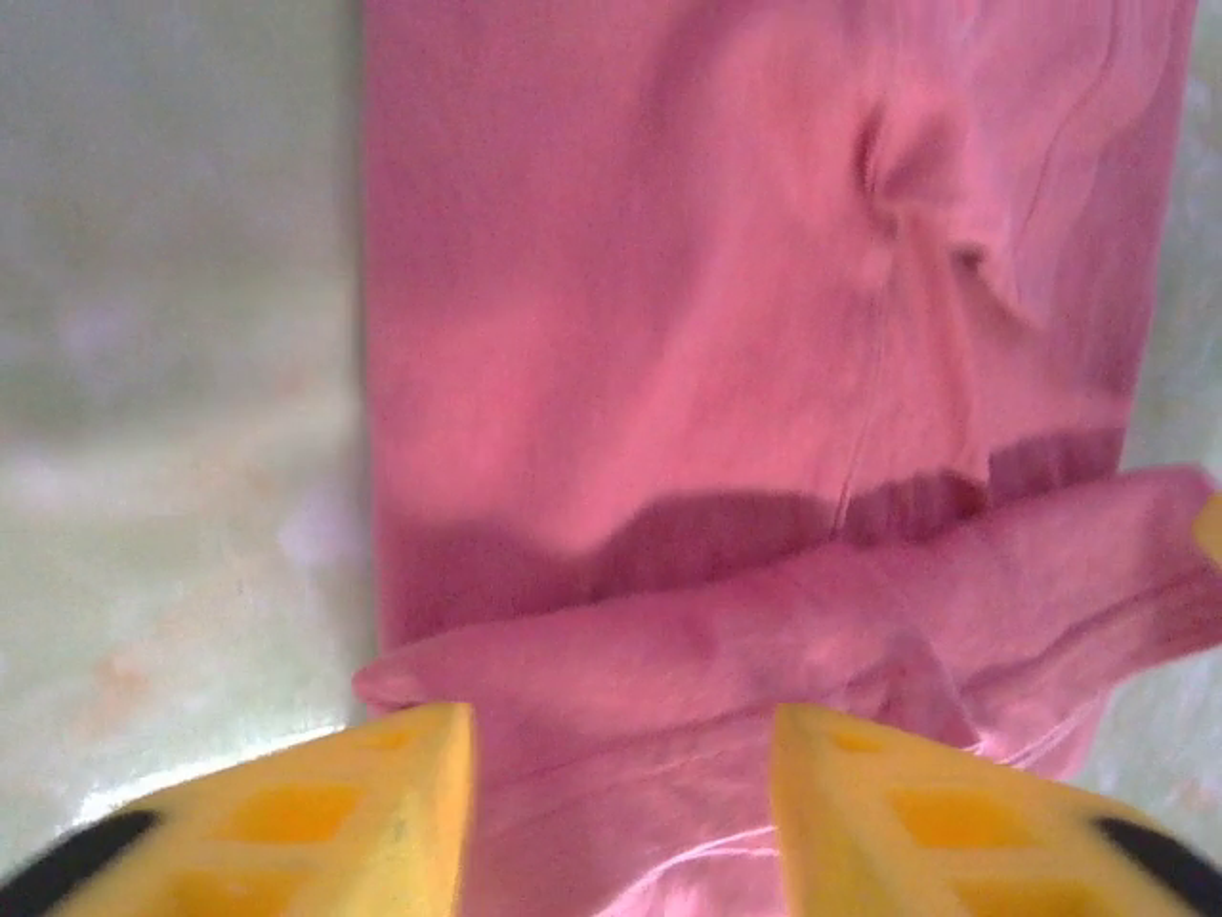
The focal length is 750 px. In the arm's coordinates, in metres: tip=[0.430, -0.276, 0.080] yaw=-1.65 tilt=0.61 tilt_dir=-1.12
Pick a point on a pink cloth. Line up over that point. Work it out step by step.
Pink cloth: pixel (760, 295)
Going straight down, the gripper lands at: (471, 560)
Gap right in the image ≈ 0.066 m
Gap up in the image ≈ 0.049 m
Image right, in the arm's axes = (cos(yaw), sin(yaw)) = (cos(-1.65), sin(-1.65)) = (-0.079, -0.997)
Image up, in the arm's axes = (-sin(yaw), cos(yaw)) = (0.997, -0.079)
Move = gap right × image right + gap up × image up = 0.066 × (-0.079, -0.997) + 0.049 × (0.997, -0.079) = (0.044, -0.070) m
Goal = tip + move = (0.430, -0.276) + (0.044, -0.070) = (0.474, -0.346) m
Length of the move = √(0.044² + (-0.070)²) = 0.083 m
Lined up already (within 0.02 m)? 0.083 ≥ 0.02, so no
